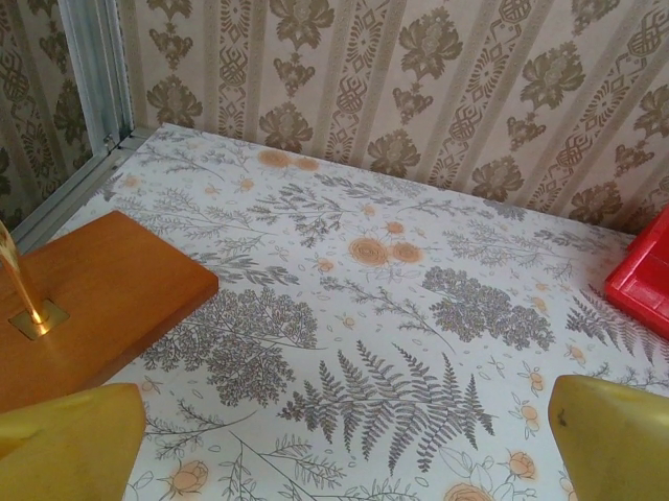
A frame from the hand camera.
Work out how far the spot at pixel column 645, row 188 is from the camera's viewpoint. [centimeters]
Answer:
It's about 52.3 centimeters away.
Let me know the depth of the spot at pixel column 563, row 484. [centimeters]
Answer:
The camera is 27.9 centimeters from the spot at pixel column 563, row 484.
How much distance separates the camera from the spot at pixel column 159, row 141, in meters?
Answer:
Depth: 0.481 meters.
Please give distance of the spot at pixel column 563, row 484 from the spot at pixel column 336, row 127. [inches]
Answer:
It's about 16.7 inches.
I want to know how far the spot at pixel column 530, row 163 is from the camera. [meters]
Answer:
Approximately 0.516 meters.
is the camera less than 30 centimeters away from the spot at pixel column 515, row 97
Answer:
no
